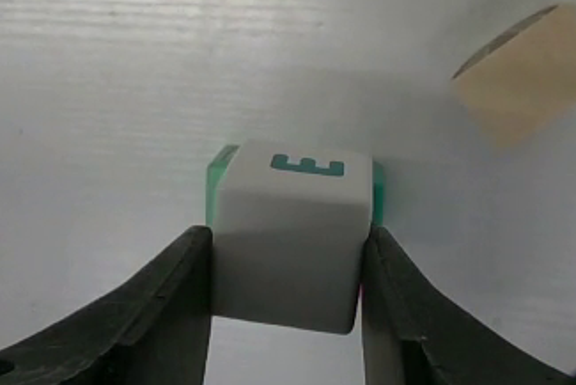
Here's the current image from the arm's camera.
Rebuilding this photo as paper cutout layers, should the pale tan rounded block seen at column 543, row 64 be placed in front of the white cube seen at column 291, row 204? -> No.
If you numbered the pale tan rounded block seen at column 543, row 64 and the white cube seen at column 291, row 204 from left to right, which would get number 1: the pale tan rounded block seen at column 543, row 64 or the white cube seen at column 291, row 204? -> The white cube.
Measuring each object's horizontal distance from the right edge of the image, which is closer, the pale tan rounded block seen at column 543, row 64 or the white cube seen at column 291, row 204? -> The pale tan rounded block.
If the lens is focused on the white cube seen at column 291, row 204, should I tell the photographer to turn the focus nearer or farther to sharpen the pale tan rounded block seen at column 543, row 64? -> Farther.
